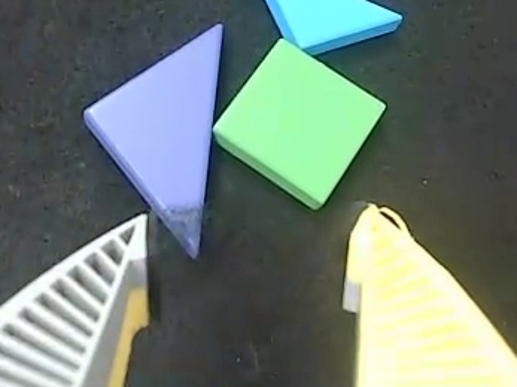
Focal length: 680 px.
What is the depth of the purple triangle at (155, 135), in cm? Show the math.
Real size ≈ 3.2 cm
Edges: (88, 129), (211, 141)
Apparent size = √((211 − 88)² + (141 − 129)²) = 124 px
Depth = focal length × real size ÷ apparent size = 680 × 3.2 ÷ 124 = 17.5 cm
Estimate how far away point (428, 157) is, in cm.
18.9
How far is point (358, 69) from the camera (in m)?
0.20
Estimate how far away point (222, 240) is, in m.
0.18
